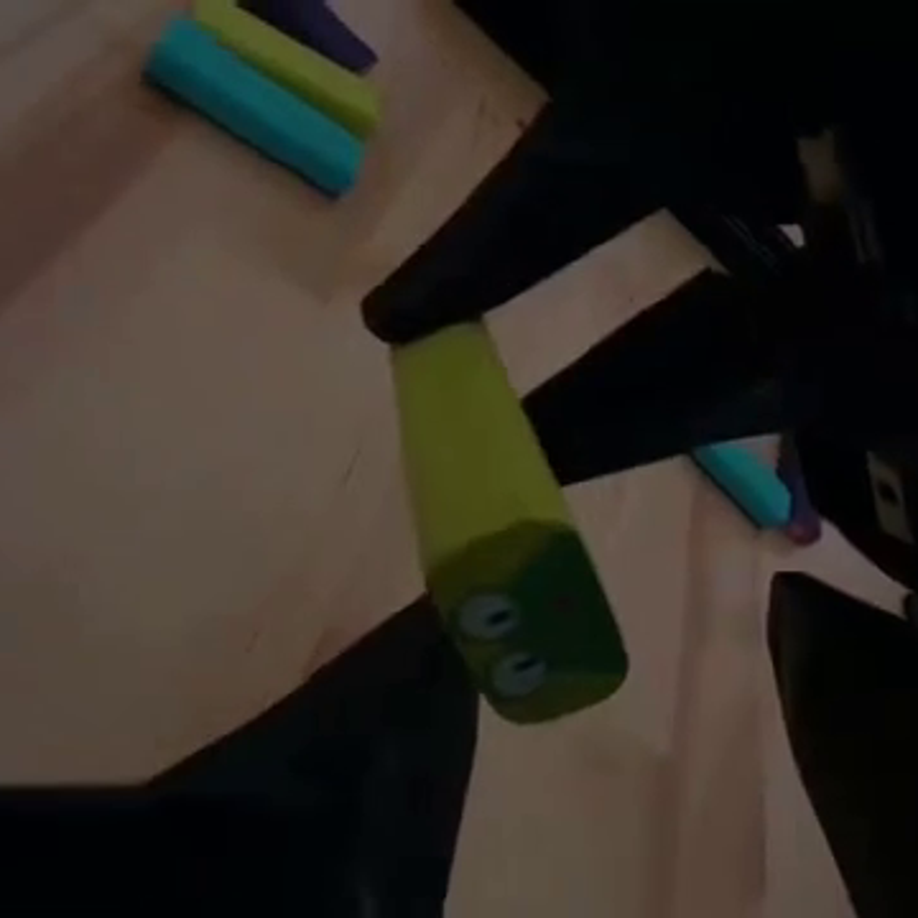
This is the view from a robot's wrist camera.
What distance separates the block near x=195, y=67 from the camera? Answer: 27.4 cm
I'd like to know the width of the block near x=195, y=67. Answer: 2.2 cm
